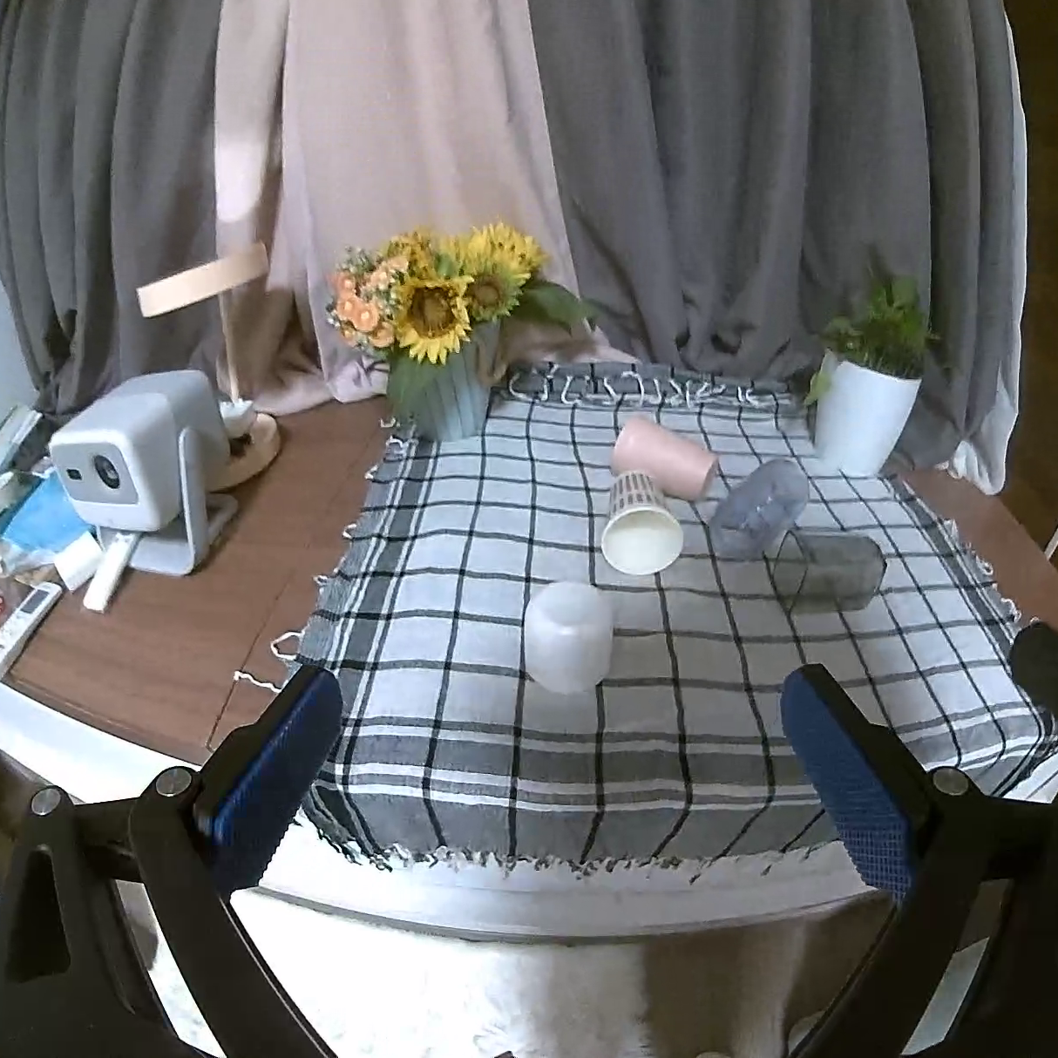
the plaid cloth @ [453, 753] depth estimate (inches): 13.2
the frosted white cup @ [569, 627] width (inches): 2.4
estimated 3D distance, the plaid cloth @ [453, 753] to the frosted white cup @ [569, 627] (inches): 4.7
